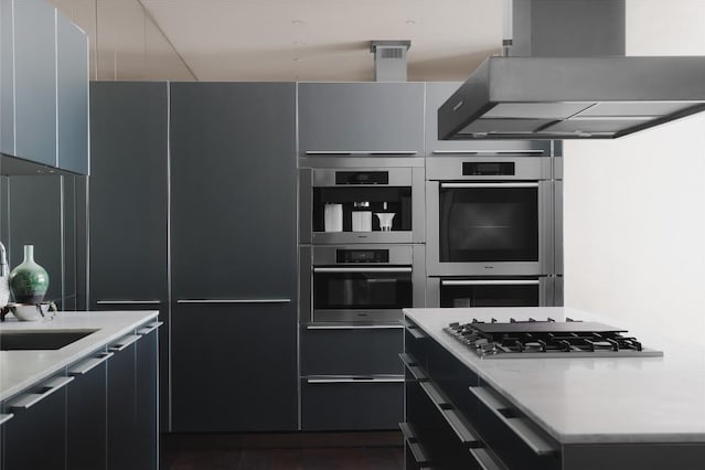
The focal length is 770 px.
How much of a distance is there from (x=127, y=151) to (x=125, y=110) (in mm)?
242

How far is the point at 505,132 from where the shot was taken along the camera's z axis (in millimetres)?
3122

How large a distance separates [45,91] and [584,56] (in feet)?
6.56

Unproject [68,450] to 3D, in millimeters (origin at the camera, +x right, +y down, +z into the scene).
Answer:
(-860, 654, 2331)

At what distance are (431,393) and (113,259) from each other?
247cm

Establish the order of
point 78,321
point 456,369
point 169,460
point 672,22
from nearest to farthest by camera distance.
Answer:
point 456,369 → point 78,321 → point 169,460 → point 672,22

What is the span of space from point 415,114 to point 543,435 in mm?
3315

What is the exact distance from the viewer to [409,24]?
520cm

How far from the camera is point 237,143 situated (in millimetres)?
4633

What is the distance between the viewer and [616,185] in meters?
5.44

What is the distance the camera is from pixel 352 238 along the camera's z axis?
465 centimetres

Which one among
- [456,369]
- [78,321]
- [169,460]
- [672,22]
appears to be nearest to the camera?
[456,369]

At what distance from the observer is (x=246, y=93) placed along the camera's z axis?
4.64 metres

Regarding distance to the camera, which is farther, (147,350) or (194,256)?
(194,256)

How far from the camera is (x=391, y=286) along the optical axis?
4.68m

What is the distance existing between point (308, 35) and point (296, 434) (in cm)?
276

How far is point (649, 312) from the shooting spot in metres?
5.49

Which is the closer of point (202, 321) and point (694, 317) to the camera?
point (202, 321)

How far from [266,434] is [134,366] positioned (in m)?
1.71

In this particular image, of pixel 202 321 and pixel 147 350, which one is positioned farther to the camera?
pixel 202 321

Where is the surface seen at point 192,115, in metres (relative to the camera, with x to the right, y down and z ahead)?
(-0.96, -0.72, 4.61)

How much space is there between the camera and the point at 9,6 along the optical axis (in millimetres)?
2606

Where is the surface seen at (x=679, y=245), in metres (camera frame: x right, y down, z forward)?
(2.32, 0.07, 5.46)
